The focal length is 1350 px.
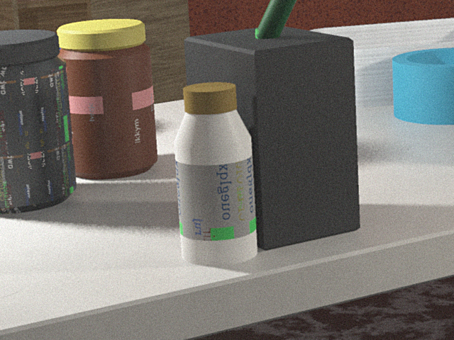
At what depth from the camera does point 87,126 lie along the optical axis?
97.6 centimetres

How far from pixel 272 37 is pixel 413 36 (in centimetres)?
55.2

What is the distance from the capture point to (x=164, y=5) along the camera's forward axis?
304.2 cm

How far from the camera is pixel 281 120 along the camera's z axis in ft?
2.566

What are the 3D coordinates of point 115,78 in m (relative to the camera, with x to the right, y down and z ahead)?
(-0.079, -0.066, 0.968)

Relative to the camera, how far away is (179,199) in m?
0.780

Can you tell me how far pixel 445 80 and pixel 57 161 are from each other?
0.348 metres

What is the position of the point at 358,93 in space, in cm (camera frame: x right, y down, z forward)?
(11.6, -6.7, 118.9)

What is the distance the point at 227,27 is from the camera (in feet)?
13.529

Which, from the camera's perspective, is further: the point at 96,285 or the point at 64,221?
the point at 64,221

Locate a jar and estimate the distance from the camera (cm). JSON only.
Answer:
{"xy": [110, 98], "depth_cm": 97.0}

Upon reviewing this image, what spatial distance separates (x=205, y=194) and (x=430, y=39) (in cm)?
63.1

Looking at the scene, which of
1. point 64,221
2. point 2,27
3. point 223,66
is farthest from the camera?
point 2,27

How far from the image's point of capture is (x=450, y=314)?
8.714 ft

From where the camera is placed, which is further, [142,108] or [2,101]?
[142,108]

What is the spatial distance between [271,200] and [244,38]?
10.3cm

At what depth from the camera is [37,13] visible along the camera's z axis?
10.473 feet

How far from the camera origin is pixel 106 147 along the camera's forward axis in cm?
97.8
